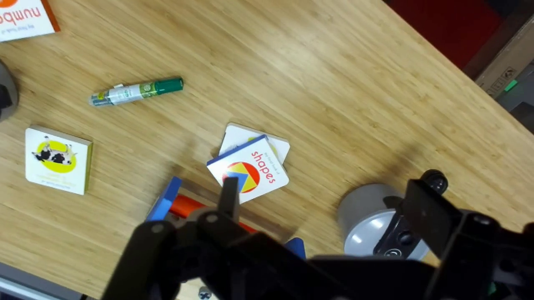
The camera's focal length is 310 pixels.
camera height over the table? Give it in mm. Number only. 433
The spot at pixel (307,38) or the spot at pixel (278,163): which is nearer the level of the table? spot at pixel (307,38)
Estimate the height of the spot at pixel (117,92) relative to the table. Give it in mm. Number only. 20
